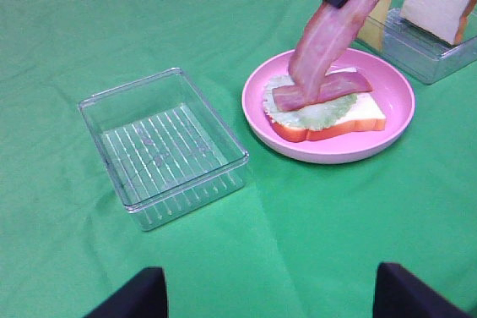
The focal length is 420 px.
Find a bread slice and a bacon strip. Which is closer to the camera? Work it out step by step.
Bread slice: at (443, 17), depth: about 61.5 cm
Bacon strip: at (333, 27), depth: about 42.4 cm
Comparison: 42.4 < 61.5
Answer: bacon strip
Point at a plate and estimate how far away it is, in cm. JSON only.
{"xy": [392, 93], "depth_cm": 53.6}
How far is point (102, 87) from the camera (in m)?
0.591
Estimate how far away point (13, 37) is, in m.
0.685
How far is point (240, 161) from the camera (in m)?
0.429
